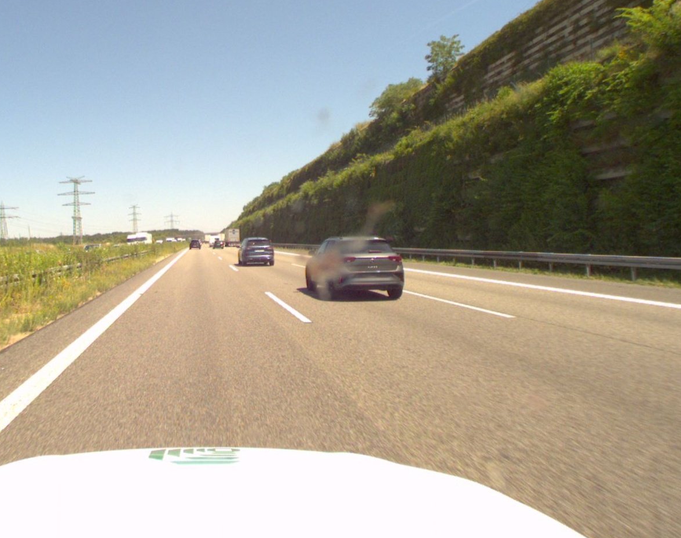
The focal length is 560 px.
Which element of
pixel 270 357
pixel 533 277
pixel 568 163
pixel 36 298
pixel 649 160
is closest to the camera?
pixel 270 357

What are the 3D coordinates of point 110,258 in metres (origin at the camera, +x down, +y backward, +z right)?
(-0.42, -24.78, -10.79)

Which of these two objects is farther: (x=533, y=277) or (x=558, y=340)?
(x=533, y=277)

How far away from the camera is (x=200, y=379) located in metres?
6.04

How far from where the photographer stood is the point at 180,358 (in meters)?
7.08

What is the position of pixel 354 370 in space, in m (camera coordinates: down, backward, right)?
(1.13, -6.70, 0.08)

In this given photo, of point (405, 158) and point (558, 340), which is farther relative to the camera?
point (405, 158)

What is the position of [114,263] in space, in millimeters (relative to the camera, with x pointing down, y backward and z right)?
(-147, -21387, -9118)

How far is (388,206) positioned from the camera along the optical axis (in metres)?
51.0

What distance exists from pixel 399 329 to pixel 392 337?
2.29 feet

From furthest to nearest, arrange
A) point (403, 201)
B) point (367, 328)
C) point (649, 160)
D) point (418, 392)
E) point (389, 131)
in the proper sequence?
point (389, 131), point (403, 201), point (649, 160), point (367, 328), point (418, 392)

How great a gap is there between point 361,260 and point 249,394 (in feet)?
24.7

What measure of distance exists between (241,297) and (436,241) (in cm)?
2614

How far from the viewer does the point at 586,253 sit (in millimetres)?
24989

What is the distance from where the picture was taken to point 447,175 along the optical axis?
133ft

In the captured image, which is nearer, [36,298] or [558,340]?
[558,340]

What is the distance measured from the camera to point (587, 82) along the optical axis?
90.5 ft

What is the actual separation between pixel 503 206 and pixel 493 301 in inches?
782

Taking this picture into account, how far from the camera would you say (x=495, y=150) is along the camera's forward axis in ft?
115

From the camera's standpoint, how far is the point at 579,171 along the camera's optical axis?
27322 mm

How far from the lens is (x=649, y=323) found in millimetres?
10802

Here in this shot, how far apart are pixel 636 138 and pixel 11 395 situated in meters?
24.0

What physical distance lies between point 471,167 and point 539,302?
24.6m
